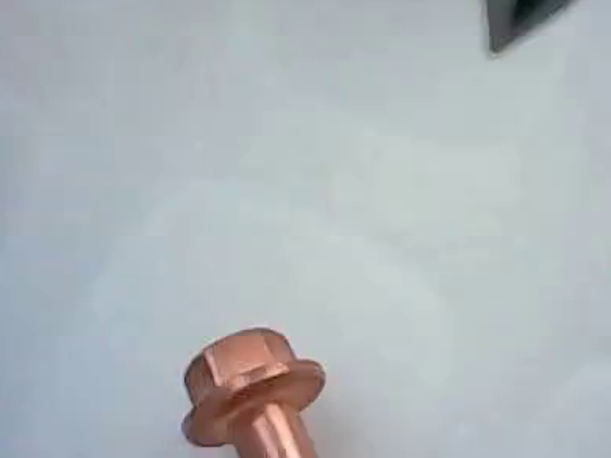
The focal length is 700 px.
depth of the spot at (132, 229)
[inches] 9.1
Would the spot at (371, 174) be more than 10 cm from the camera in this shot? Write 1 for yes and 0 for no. 1
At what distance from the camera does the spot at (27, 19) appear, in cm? 21.1
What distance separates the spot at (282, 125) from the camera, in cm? 23.1
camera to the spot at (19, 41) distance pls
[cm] 21.2
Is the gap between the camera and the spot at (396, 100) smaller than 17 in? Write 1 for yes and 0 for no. 1
